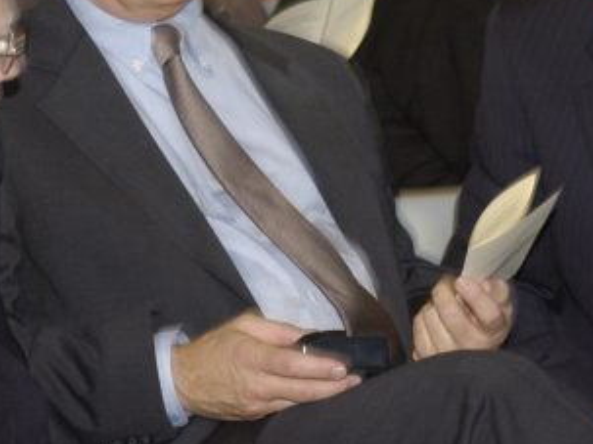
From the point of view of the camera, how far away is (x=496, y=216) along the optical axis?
9.73ft

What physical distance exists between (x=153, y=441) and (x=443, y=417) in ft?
1.67

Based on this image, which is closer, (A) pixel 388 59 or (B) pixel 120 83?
(B) pixel 120 83

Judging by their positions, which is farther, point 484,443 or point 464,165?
point 464,165

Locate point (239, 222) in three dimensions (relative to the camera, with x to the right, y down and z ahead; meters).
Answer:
(-0.08, 0.00, 3.28)

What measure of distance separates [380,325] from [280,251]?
0.18 m

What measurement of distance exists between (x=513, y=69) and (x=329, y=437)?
0.82 meters

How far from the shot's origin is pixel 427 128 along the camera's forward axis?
4588 millimetres

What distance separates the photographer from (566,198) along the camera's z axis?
3.37 m

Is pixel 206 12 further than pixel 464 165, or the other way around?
pixel 464 165

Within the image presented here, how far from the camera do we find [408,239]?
3.47 metres

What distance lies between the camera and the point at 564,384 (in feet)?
9.97

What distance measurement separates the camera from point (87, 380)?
10.0 feet

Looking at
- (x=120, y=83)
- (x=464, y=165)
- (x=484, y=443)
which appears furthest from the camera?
(x=464, y=165)

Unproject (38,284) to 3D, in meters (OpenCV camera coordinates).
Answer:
(-0.37, 0.09, 3.18)

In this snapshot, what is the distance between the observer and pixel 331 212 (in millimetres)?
3355

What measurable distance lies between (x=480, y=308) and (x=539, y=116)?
453 mm

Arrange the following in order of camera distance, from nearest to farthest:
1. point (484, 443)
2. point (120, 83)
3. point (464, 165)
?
point (484, 443) < point (120, 83) < point (464, 165)

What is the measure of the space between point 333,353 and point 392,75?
1786mm

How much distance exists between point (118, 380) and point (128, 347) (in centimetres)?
5

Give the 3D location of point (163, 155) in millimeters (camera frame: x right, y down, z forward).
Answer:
(-196, -98, 3245)

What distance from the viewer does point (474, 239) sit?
297 cm

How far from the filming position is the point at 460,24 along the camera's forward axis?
464 centimetres
